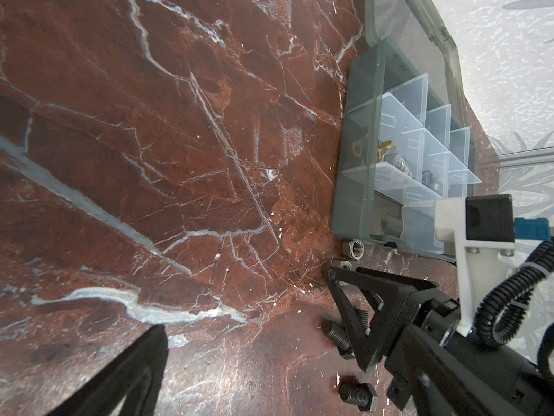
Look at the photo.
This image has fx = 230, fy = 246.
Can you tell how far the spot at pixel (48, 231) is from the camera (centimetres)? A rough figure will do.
13 centimeters

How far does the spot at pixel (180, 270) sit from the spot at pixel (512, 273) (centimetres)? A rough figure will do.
22 centimeters

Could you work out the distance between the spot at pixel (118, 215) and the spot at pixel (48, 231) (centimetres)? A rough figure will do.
3 centimeters

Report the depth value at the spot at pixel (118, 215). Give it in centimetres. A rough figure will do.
15 centimeters

